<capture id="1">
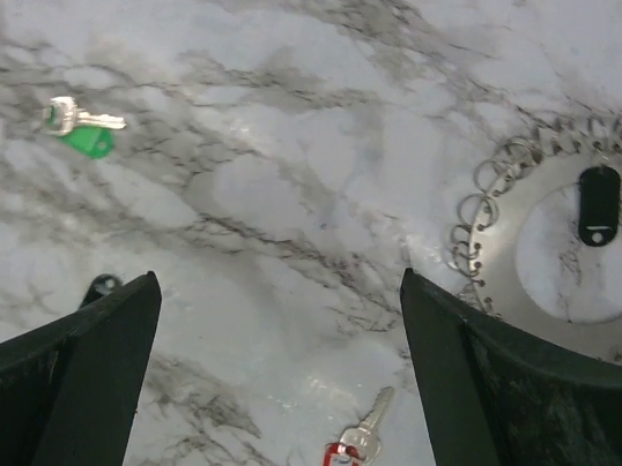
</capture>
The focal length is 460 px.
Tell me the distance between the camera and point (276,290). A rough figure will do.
~11 inches

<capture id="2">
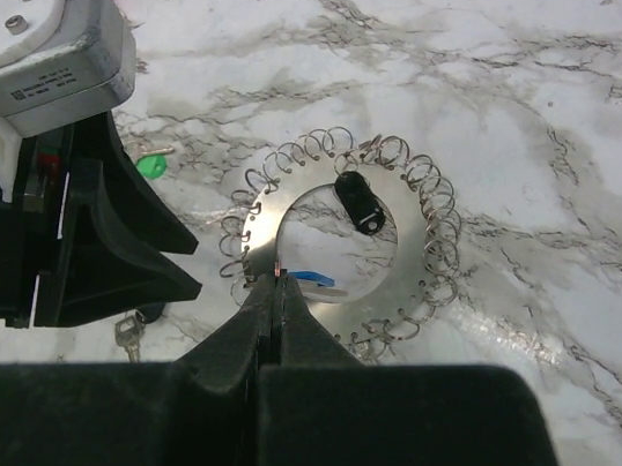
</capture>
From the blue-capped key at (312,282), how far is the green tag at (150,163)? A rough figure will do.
~7 inches

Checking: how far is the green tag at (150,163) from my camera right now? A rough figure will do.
~15 inches

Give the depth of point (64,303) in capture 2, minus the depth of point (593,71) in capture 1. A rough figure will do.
-2 inches

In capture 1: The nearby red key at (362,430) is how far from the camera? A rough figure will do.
~11 inches

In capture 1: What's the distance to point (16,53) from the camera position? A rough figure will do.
~11 inches

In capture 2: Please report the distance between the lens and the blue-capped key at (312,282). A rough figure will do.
~13 inches

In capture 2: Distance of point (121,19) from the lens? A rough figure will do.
~6 inches

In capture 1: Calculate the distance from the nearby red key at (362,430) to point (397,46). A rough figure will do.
~10 inches

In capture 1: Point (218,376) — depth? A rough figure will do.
~12 inches

